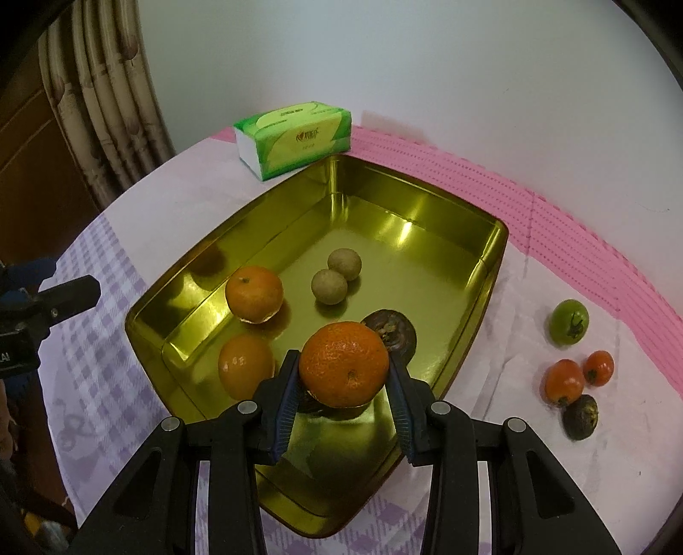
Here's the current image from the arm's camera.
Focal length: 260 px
[INFO] the mandarin near x=344, y=363 span across (mm): 37
[INFO] foreground pick, the green tissue pack near x=295, y=137 vs the mandarin near x=344, y=363: mandarin
[INFO] the green tissue pack near x=295, y=137 / the green fruit near x=569, y=321 distance (mm): 333
[INFO] Distance (the dark brown fruit near x=401, y=333, the mandarin near x=344, y=363) (mm): 61
